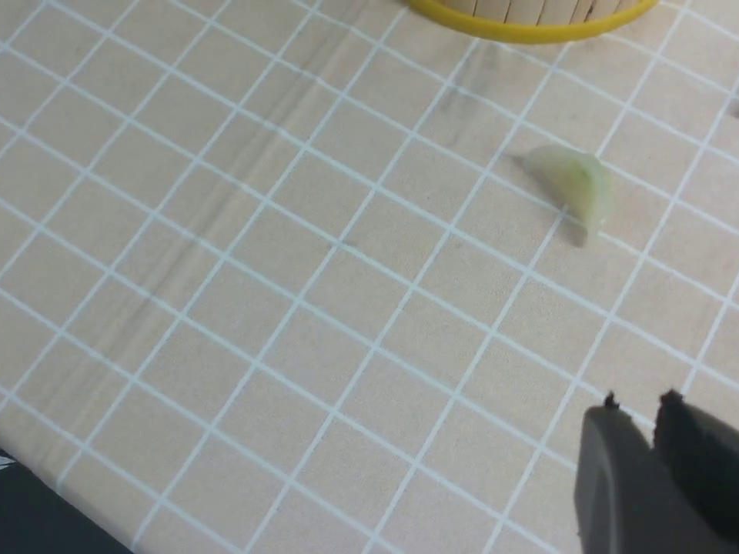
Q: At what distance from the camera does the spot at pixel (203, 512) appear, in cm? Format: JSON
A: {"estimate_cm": 34.1}
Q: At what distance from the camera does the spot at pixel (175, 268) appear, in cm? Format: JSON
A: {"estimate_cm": 38.3}
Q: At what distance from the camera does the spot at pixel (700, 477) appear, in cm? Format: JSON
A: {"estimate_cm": 9.0}
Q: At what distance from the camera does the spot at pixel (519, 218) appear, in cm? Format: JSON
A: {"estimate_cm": 39.1}
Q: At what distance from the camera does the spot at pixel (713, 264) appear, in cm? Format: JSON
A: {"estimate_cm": 38.1}
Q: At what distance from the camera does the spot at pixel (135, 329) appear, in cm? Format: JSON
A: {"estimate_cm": 37.2}
